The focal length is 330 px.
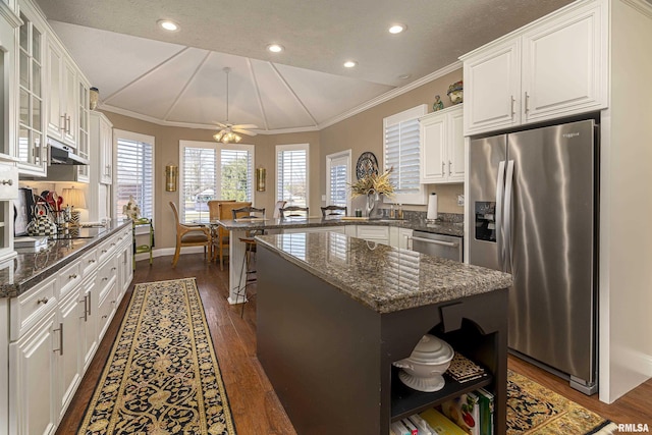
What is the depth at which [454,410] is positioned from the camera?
1226 mm

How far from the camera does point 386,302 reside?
3.12 feet

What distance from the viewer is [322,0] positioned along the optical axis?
250 centimetres

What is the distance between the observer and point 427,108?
166 inches

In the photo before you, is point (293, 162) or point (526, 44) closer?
point (526, 44)

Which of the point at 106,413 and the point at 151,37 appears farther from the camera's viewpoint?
the point at 151,37

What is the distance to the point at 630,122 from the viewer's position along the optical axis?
205 cm

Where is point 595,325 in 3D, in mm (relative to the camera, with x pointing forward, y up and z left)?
(2012, -666, -1661)

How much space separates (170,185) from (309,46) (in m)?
4.45

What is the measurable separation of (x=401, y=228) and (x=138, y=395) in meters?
2.91

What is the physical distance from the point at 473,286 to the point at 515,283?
158cm

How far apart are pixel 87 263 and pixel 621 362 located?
11.3 feet

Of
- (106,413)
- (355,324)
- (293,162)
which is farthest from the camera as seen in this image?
(293,162)

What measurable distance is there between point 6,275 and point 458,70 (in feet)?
13.7

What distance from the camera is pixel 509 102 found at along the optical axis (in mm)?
2482

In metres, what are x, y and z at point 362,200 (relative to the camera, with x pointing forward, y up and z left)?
(5.58, 0.30, -0.62)

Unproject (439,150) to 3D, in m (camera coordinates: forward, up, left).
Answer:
(3.64, 0.75, -1.27)

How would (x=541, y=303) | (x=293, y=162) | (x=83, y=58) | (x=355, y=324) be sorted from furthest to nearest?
(x=293, y=162) → (x=83, y=58) → (x=541, y=303) → (x=355, y=324)

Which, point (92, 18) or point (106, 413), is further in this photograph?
point (92, 18)

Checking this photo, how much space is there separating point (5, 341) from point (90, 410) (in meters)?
0.93

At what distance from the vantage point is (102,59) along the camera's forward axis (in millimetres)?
4211

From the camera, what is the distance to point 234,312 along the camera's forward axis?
3461mm

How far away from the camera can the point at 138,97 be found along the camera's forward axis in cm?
539
